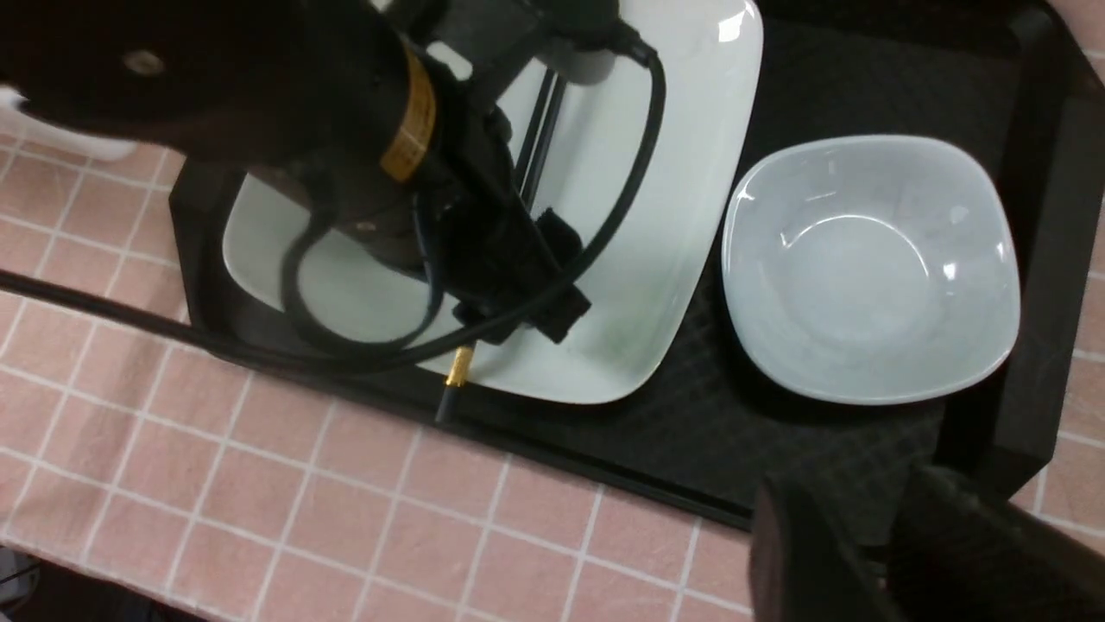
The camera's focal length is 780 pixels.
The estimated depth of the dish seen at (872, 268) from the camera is 39.1 cm.
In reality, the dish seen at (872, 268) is 13.1 cm wide.
